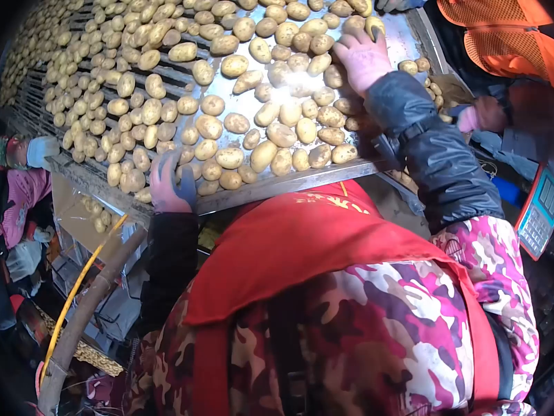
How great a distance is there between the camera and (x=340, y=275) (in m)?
0.134

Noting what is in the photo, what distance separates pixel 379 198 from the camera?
116.7 centimetres

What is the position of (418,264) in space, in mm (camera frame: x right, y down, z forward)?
(108, 43, 133)

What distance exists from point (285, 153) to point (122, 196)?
0.388 meters

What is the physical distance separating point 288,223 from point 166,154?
268 millimetres

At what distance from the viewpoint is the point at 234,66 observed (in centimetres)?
31.0

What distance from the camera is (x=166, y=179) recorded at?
323 mm

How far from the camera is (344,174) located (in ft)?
1.274

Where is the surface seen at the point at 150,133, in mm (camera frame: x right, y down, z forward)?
(-260, -153, 363)

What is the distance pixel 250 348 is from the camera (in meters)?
0.101

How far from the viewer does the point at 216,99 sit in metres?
0.345

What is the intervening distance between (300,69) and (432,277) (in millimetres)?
374

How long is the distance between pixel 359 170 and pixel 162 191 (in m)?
0.359

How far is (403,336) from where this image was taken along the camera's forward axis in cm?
8.3

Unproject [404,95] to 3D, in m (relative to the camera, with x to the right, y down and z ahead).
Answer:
(0.173, -0.156, 0.225)

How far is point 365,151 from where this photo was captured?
0.379m
